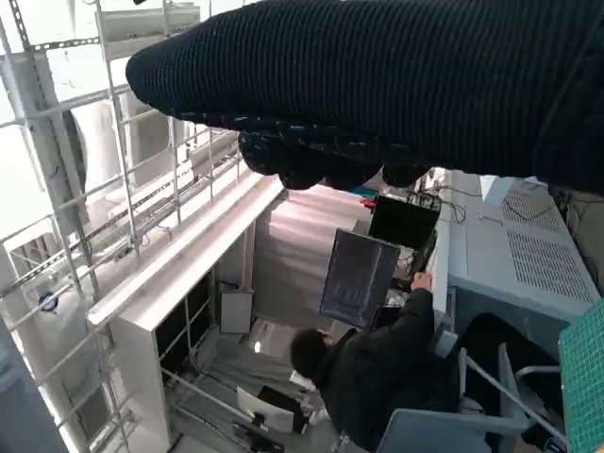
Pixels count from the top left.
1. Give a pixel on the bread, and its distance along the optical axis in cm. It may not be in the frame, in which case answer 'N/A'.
N/A
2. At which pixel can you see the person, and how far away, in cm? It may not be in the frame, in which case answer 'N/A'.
<377, 373>, 122.4 centimetres
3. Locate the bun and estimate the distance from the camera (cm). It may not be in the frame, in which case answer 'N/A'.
N/A
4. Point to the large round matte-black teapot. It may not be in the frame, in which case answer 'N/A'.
N/A
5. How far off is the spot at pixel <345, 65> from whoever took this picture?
The spot at pixel <345, 65> sits about 6.1 centimetres away.
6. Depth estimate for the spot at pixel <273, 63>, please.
It's roughly 6.6 centimetres from the lens.
